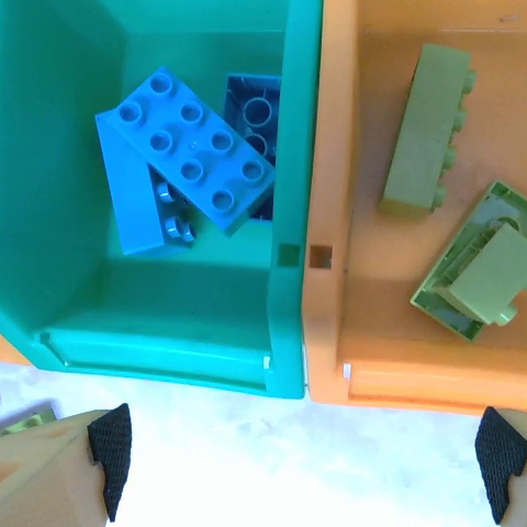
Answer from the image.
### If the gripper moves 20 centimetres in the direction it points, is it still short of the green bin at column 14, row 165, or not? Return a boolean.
False

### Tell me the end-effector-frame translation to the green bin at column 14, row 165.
10.5 centimetres to the left, 3.8 centimetres up and 9.0 centimetres forward

